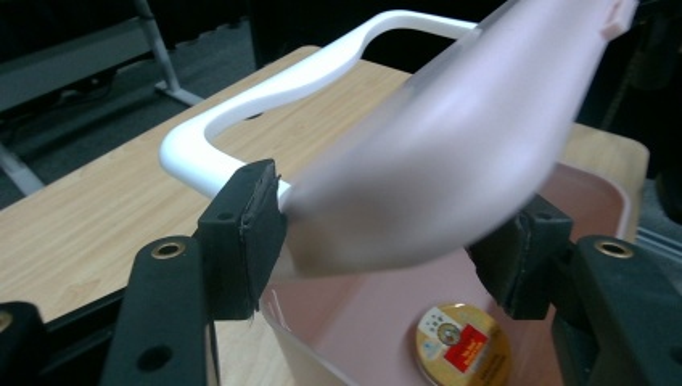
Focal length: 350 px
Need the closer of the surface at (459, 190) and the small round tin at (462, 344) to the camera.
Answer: That's the surface at (459, 190).
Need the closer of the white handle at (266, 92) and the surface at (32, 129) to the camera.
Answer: That's the white handle at (266, 92).
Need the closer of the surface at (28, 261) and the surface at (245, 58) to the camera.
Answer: That's the surface at (28, 261).
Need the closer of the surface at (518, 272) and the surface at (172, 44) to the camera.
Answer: That's the surface at (518, 272).
